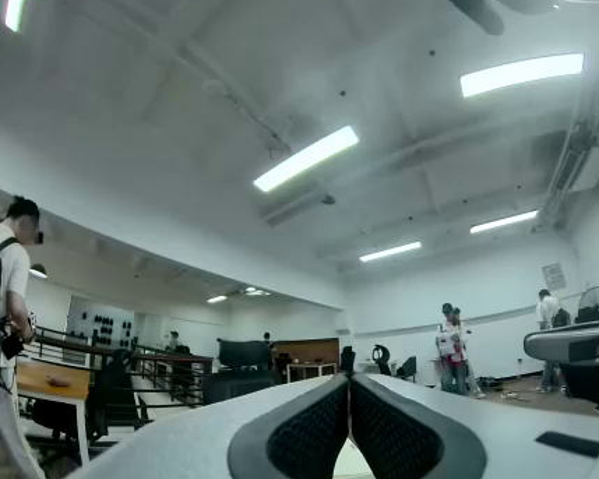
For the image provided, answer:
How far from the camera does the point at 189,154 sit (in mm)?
3032

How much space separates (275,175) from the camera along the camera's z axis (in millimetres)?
2225

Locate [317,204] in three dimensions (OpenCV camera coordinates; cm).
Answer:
(28.4, -56.9, 342.2)

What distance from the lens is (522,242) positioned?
2.925 metres

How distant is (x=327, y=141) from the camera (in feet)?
5.993

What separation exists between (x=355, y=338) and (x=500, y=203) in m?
4.290

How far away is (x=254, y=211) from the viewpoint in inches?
150.26

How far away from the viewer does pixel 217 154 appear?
9.934 feet

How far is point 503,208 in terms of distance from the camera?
2.651 m

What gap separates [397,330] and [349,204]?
9.766ft

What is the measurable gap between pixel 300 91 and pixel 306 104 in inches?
6.40

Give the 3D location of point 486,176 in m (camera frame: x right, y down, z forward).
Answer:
(2.868, -1.118, 2.514)

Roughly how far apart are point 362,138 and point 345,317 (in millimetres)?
4024

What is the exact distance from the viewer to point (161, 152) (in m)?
2.741

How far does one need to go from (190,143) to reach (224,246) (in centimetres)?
156.1

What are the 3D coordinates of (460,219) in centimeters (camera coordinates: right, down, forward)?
(281.4, -43.5, 309.9)

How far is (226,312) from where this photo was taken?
17.237 ft

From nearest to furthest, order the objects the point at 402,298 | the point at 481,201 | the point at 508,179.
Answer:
1. the point at 508,179
2. the point at 481,201
3. the point at 402,298

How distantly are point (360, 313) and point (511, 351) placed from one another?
11.388 ft

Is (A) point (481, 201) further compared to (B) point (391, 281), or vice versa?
(B) point (391, 281)

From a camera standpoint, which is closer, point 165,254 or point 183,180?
point 165,254

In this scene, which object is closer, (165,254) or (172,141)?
(165,254)

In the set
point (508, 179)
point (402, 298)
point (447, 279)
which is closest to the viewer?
point (508, 179)
